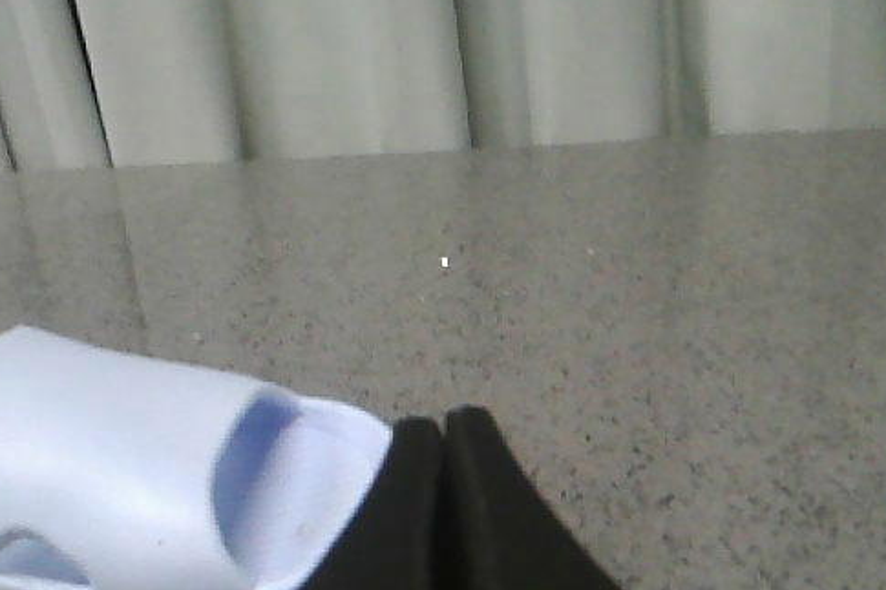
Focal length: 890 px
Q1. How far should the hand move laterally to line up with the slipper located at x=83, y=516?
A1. About 8.7 centimetres left.

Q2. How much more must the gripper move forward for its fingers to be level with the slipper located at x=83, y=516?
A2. 8.3 centimetres ahead.

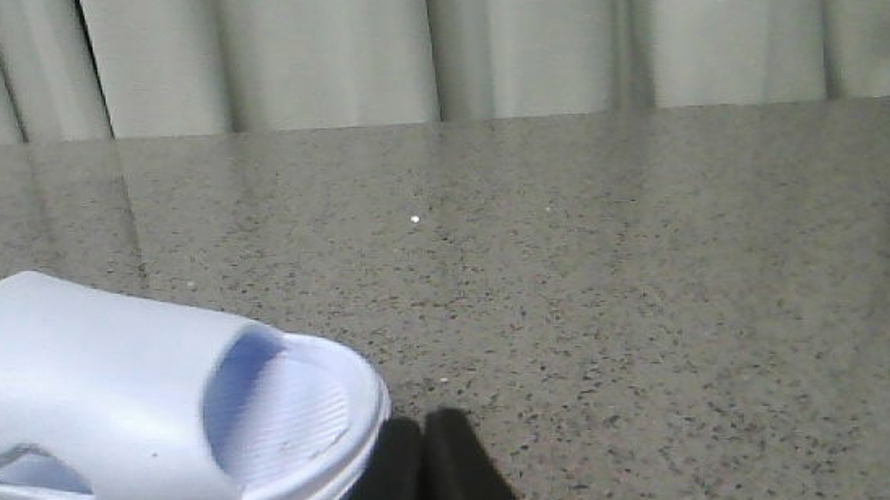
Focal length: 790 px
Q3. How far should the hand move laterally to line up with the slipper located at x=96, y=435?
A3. About 8.7 centimetres left.

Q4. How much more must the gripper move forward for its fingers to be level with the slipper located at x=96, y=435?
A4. 8.5 centimetres ahead.

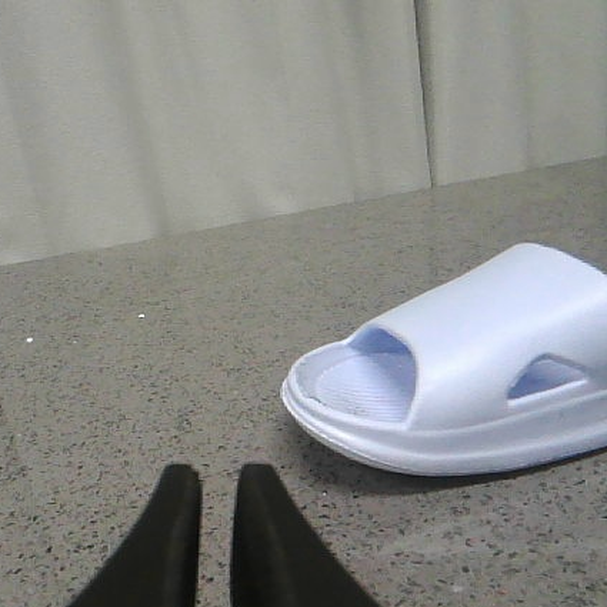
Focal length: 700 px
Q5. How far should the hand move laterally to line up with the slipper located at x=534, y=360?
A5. About 11.0 centimetres right.

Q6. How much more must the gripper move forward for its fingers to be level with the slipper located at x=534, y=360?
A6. 12.4 centimetres ahead.

